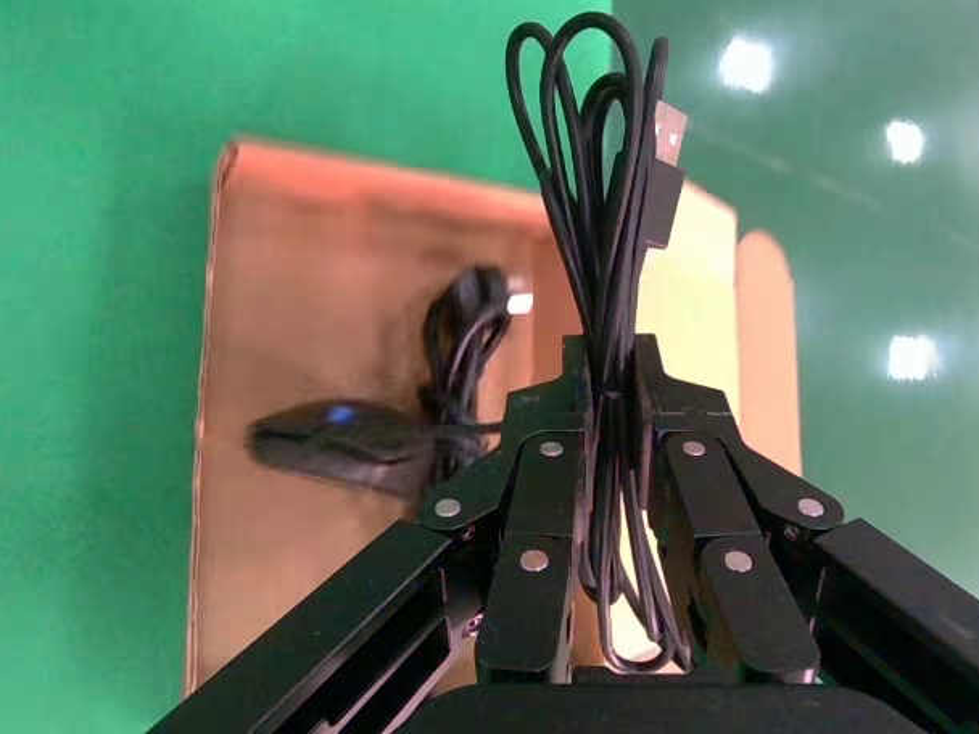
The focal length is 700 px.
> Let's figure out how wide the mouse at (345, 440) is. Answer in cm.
3.8 cm
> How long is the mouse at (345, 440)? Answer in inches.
3.2 in
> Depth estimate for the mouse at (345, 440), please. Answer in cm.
32.4 cm
